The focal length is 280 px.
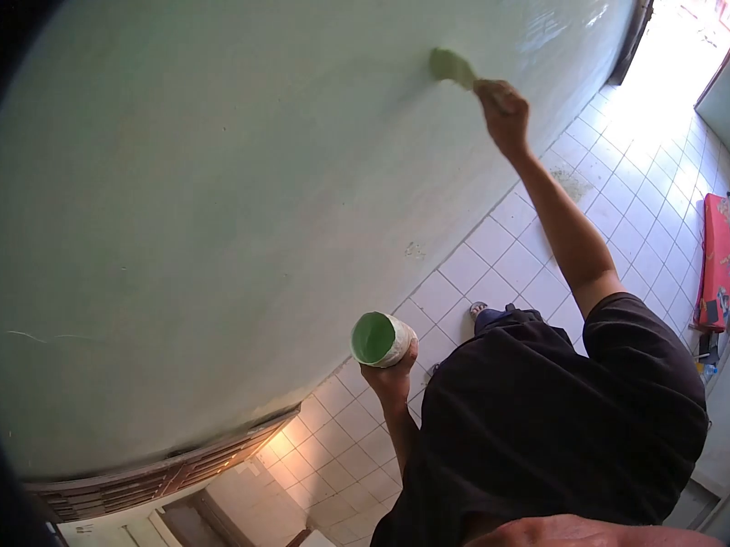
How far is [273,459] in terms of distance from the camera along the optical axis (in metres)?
1.714

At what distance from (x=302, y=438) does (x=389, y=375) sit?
156.9cm

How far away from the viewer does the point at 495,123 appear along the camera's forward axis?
35.3 centimetres

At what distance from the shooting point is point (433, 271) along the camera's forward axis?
1515mm

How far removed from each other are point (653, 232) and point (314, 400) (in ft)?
7.909

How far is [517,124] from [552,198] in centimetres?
12.6

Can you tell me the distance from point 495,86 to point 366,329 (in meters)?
0.465

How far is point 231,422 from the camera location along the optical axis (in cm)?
96.4

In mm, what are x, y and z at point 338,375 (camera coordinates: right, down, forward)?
(-168, 610, 1602)

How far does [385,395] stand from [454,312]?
1.056 meters

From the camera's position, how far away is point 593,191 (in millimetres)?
1196

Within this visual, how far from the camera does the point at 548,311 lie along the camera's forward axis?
50.82 inches

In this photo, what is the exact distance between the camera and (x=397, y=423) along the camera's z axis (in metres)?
0.449

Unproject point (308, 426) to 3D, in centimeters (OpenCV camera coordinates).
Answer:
(-39.4, 99.9, 162.9)

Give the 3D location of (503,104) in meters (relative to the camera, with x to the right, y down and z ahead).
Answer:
(0.199, -0.256, 0.325)

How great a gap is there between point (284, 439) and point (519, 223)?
6.790ft

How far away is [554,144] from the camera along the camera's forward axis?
51.02 inches

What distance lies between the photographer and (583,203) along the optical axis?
1208 mm
